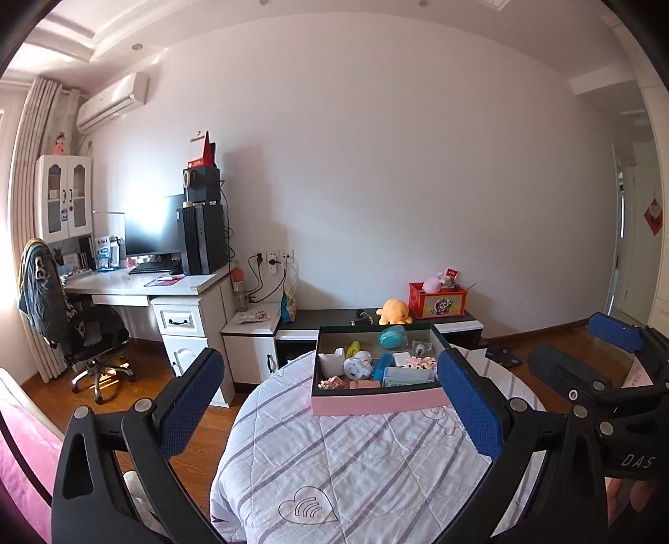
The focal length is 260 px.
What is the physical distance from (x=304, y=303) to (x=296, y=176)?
79.7 cm

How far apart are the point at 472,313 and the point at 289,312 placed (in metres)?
1.31

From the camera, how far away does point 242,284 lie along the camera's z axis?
59.15 inches

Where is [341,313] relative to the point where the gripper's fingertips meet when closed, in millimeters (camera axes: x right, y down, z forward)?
(81, 201, 1445)

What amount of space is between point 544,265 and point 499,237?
0.60m

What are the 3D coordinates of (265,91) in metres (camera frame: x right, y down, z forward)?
(-0.407, -1.198, 1.333)

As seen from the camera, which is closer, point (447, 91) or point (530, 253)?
point (447, 91)

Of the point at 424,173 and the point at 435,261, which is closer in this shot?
the point at 424,173

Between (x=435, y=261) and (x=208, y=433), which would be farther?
(x=435, y=261)

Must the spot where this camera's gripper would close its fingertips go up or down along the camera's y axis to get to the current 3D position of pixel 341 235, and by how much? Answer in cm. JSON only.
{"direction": "up", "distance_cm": 27.4}

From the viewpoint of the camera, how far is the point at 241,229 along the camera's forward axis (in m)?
1.54

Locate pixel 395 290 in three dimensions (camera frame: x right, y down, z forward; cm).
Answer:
(43.7, 9.9, 163.0)

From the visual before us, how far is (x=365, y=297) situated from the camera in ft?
5.38

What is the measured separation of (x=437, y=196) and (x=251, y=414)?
156.9 centimetres

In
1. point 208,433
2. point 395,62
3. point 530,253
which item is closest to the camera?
point 208,433

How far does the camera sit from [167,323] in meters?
1.10

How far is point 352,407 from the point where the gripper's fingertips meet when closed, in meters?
0.32

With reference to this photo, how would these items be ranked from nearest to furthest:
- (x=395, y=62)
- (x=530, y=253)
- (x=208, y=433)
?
(x=208, y=433) < (x=395, y=62) < (x=530, y=253)

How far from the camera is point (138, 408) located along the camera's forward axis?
0.06 m

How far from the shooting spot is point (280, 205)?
4.945 feet

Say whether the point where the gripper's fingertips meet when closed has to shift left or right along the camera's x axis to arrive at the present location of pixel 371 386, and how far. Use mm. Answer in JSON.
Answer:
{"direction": "right", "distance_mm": 73}

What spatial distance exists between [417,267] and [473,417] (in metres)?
1.61

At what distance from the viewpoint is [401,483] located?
0.801 ft

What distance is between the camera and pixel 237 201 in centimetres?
149.7

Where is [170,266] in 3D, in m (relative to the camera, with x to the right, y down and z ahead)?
(-0.980, -0.053, 1.387)

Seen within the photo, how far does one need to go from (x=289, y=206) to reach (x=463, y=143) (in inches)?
49.24

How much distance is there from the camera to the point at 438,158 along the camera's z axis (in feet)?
4.71
